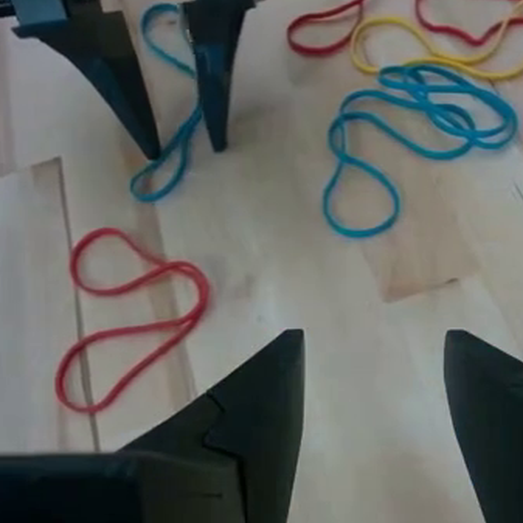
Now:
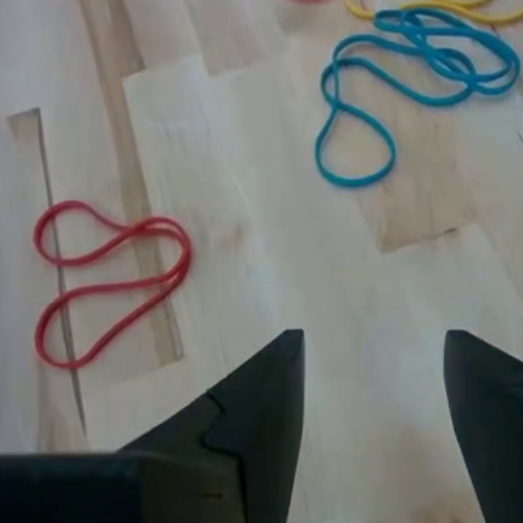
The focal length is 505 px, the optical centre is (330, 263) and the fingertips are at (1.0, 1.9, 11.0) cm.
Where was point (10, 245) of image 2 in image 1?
[32, 291]
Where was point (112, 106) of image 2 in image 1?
[129, 155]
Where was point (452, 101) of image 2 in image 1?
[453, 155]
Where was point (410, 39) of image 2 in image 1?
[413, 96]
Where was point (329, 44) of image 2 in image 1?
[336, 98]
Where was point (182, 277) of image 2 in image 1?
[196, 321]
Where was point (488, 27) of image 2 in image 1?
[487, 83]
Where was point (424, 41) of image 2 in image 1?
[426, 97]
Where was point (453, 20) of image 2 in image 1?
[454, 77]
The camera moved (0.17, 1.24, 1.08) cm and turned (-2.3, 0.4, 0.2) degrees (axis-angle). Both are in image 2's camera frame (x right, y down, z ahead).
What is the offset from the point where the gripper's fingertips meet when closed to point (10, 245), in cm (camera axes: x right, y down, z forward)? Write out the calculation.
In image 1: (32, 291)
Lens distortion: small
Without the rotation = (32, 291) rotated by (2.3, -0.4, -0.2) degrees = (28, 272)
Shift in y = 272 - 245 = 27 px
Pixels from centre = 272 - 263 = 9 px
Depth = (focal length * move down - pixels from centre * move ahead) / shift = (505 * 1.24 - 9 * 1.08) / 27 = (626.2 - 9.72) / 27 = 616.48 / 27 = 22.8 cm
Right of the camera: about -14.6 cm
Down from the camera: about -0.8 cm
Offset = (right, down, depth) - fingertips = (-14.6, -0.8, 22.8) - (1.0, 1.9, 11.0) = (-15.6, -2.7, 11.8) cm
Is that point where the fingertips would close? no
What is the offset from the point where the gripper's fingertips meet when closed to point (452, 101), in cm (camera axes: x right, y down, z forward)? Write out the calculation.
In image 1: (453, 155)
Lens distortion: small
Without the rotation = (453, 155) rotated by (2.3, -0.4, -0.2) degrees = (450, 133)
Shift in y = 133 - 101 = 32 px
Pixels from centre = 133 - 263 = -130 px
Depth = (focal length * move down - pixels from centre * move ahead) / shift = (505 * 1.24 - (-130) * 1.08) / 32 = (626.2 - (-140.4)) / 32 = 766.6 / 32 = 24.0 cm
Right of the camera = (x - centre x) * depth / focal length = (452 - 330) * 24.0 / 505 = 5.8 cm
Down from the camera = (y - centre y) * depth / focal length = (101 - 263) * 24.0 / 505 = -7.7 cm
Offset = (right, down, depth) - fingertips = (5.8, -7.7, 24.0) - (1.0, 1.9, 11.0) = (4.8, -9.6, 13.0) cm
Is that point where the fingertips would close? no
